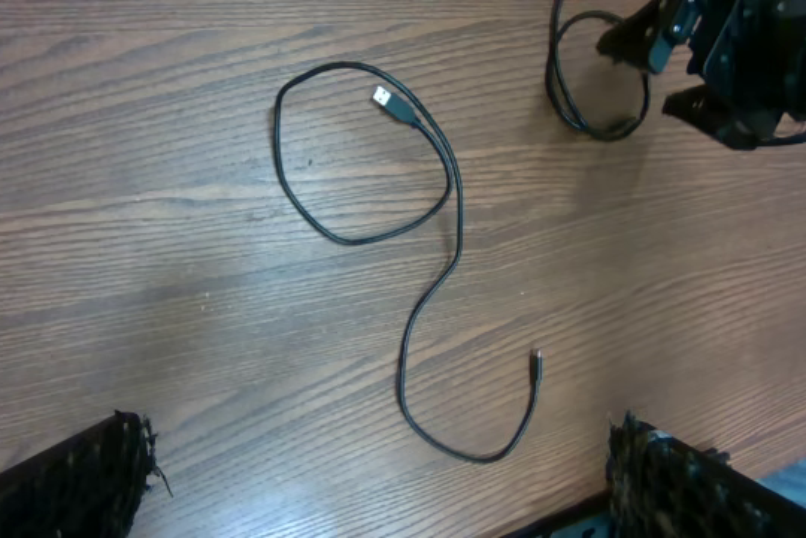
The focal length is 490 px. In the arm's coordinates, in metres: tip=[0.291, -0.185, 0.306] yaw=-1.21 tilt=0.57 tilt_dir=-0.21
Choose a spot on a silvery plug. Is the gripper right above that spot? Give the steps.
Silvery plug: pixel (385, 99)
Spot straight below the gripper: (255, 316)
Offset right in the image ≈ 0.103 m
Offset up in the image ≈ 0.186 m
Image right, in the arm's axes = (cos(yaw), sin(yaw)) = (cos(-1.21), sin(-1.21)) = (0.353, -0.936)
Image up, in the arm's axes = (-sin(yaw), cos(yaw)) = (0.936, 0.353)
Move = offset right × image right + offset up × image up = 0.103 × (0.353, -0.936) + 0.186 × (0.936, 0.353) = (0.210, -0.031) m
Target = tip + move = (0.291, -0.185) + (0.210, -0.031) = (0.501, -0.216) m
Distance to move = √(0.210² + (-0.031)²) = 0.212 m
Lined up (within 0.02 m)? 0.212 ≥ 0.02, so no
